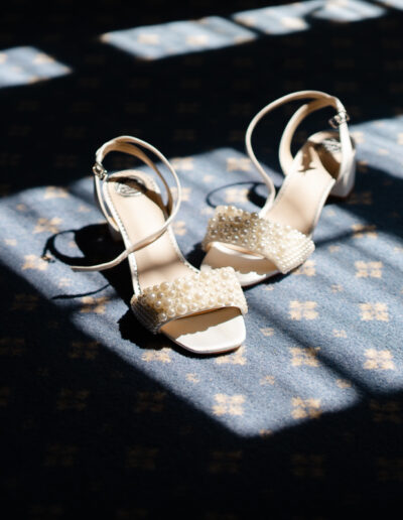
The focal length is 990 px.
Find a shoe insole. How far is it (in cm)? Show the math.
Position in the image: (165, 263)
Opposite edges: (113, 174), (218, 350)
Span in pixels = √((218 − 113)² + (350 − 174)²) = 205 px
True span ≈ 17.8 cm
Depth = focal length × true span ÷ span in pixels = 990 × 17.8 ÷ 205 = 86.0 cm
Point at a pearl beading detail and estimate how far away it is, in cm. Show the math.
Position in the image: (188, 297)
Opposite edges: (133, 310), (240, 285)
Span in pixels = √((240 − 133)² + (310 − 285)²) = 110 px
True span ≈ 8.8 cm
Depth = focal length × true span ÷ span in pixels = 990 × 8.8 ÷ 110 = 79.2 cm
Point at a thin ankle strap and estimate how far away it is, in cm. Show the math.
Position in the image: (103, 175)
Opposite edges: (122, 261), (138, 139)
Span in pixels = √((138 − 122)² + (261 − 139)²) = 123 px
True span ≈ 11.4 cm
Depth = focal length × true span ÷ span in pixels = 990 × 11.4 ÷ 123 = 91.8 cm
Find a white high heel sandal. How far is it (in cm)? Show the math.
Position in the image: (162, 259)
Opposite edges: (102, 146), (219, 352)
Span in pixels = √((219 − 102)² + (352 − 146)²) = 237 px
True span ≈ 19.4 cm
Depth = focal length × true span ÷ span in pixels = 990 × 19.4 ÷ 237 = 81.0 cm
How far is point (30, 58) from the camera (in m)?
1.276
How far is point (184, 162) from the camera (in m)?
1.046
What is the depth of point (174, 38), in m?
1.328
